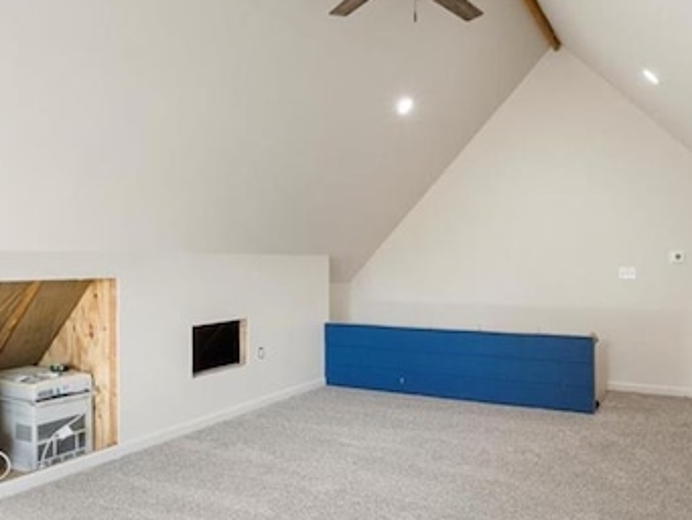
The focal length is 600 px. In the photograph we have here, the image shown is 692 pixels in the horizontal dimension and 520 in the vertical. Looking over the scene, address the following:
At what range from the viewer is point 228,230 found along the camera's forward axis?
4817mm

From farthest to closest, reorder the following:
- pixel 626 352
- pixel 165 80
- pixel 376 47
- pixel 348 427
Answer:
1. pixel 626 352
2. pixel 348 427
3. pixel 376 47
4. pixel 165 80

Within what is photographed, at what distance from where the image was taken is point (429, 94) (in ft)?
16.5

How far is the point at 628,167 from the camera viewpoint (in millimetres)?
5689

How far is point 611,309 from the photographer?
579 cm

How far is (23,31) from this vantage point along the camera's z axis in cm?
254

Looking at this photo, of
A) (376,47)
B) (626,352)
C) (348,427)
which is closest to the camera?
(376,47)

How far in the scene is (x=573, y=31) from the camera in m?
4.96

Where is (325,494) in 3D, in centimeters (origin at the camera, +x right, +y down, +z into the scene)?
(-10, 136, 349)

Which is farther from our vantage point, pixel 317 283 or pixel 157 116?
pixel 317 283

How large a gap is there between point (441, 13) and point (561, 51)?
2423 mm

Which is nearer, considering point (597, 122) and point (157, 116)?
point (157, 116)

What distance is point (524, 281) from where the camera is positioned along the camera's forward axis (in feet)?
20.4

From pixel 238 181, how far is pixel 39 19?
1.86m

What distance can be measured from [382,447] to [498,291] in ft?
8.80

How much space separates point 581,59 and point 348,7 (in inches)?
148

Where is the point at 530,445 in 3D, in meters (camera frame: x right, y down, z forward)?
(1.35, 1.35, 4.20)

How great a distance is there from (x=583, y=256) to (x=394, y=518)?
383 centimetres

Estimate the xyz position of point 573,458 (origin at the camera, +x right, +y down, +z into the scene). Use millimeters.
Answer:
(1558, 1351, 3900)

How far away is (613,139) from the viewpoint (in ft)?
18.9

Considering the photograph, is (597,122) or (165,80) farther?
(597,122)

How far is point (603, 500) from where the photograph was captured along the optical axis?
10.4ft

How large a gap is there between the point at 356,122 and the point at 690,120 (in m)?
2.52
